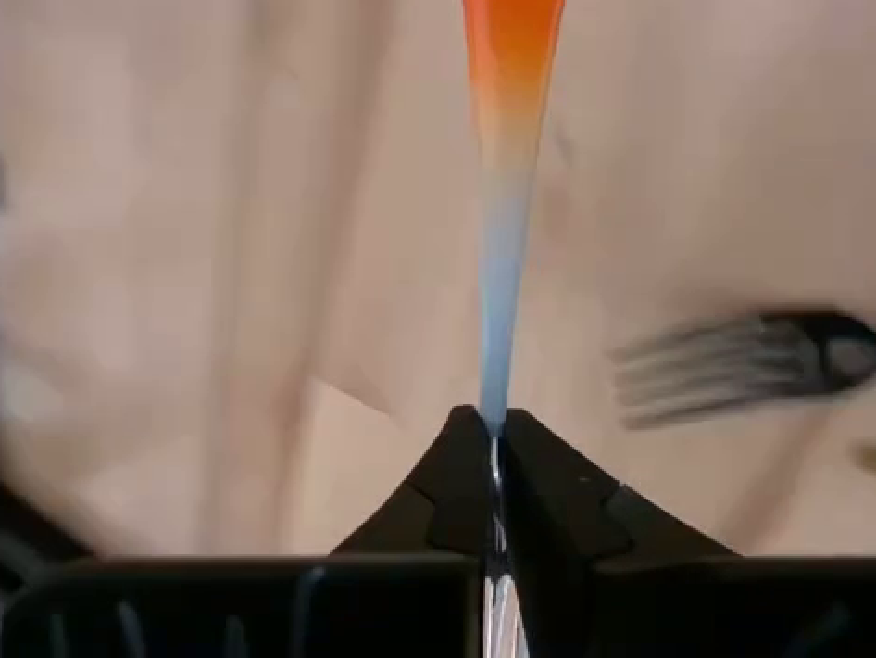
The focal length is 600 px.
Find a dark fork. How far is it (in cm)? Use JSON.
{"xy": [745, 364], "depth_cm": 13.8}
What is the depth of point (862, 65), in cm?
11.4
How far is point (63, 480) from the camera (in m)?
0.298
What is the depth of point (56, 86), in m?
0.216
